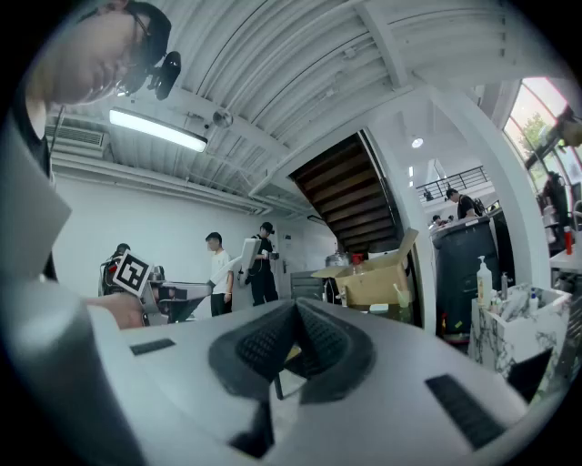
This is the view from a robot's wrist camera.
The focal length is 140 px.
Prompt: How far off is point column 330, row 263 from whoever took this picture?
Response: 7.9 feet

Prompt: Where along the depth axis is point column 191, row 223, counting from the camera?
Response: 7.2 feet

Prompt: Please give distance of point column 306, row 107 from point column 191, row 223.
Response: 8.5 feet

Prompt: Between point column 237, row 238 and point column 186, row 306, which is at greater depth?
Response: point column 237, row 238

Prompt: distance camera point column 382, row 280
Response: 2.8 feet

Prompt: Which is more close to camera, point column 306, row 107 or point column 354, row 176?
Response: point column 306, row 107

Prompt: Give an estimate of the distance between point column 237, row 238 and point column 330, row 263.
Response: 6.3 feet

